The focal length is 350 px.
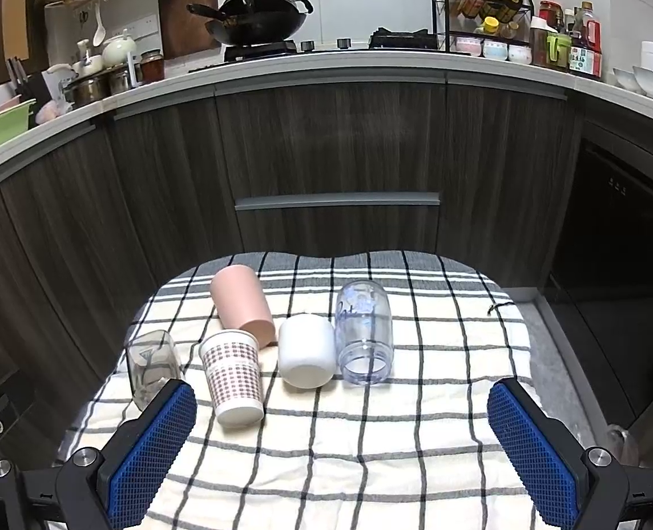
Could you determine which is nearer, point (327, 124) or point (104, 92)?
point (327, 124)

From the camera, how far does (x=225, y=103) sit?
0.838 metres

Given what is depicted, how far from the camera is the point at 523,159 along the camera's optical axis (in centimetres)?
84.3

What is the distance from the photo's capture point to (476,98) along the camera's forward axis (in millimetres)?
775

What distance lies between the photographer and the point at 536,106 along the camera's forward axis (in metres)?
0.753

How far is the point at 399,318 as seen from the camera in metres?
0.480

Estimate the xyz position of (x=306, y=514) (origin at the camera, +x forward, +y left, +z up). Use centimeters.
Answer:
(26.5, 2.1, -22.9)

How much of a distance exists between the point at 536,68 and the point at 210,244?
1.091 metres

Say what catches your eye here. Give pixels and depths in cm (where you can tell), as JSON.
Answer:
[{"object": "clear plastic cup", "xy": [363, 338]}, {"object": "pink cup", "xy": [241, 302], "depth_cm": 44.2}, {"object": "white cup", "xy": [306, 357], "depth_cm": 36.6}, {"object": "spice rack", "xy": [484, 12], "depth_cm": 95.1}, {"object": "dotted paper cup", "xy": [232, 375], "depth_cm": 34.7}, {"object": "square clear glass", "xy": [152, 367]}]

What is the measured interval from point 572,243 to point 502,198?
259mm

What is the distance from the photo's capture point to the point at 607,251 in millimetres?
675

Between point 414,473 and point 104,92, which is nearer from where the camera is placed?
point 414,473

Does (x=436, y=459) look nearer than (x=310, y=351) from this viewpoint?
Yes

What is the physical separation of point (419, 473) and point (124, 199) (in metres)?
1.123

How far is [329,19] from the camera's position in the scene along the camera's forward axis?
3.764 feet

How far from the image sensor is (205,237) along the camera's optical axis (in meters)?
1.080

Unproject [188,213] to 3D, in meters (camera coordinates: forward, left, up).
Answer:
(1.035, 0.431, 0.165)

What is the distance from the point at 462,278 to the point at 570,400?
0.678 metres
